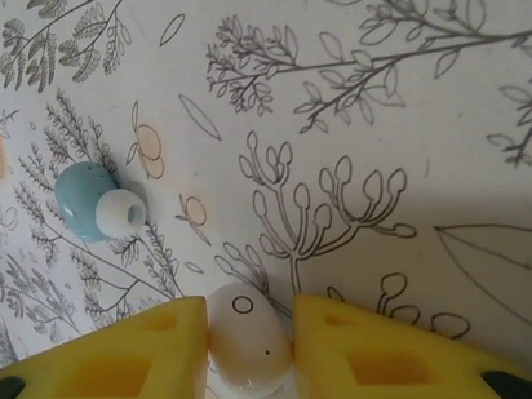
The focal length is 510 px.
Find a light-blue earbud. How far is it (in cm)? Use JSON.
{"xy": [101, 202], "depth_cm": 12.4}
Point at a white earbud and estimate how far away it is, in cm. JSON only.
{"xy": [247, 335], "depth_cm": 9.1}
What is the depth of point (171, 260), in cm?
12.7
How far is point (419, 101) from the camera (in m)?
0.069
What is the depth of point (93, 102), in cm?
13.5
